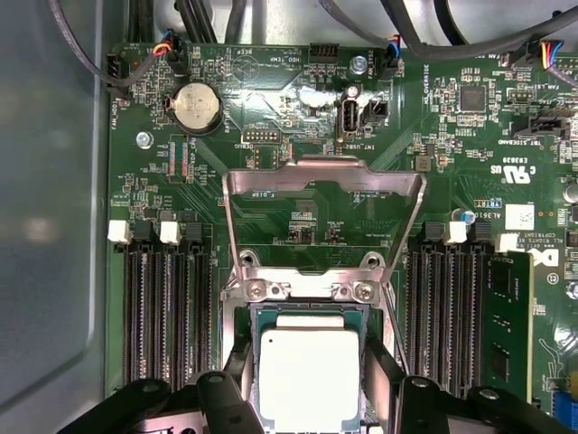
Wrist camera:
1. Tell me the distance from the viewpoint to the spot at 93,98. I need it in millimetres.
roughly 149 mm
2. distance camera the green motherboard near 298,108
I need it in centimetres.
roughly 15.9 cm
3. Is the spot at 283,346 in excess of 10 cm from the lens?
yes
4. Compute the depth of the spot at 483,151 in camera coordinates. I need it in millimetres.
roughly 159 mm
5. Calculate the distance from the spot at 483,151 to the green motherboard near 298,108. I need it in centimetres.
roughly 8.5 cm
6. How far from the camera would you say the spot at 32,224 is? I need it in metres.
roughly 0.114 m
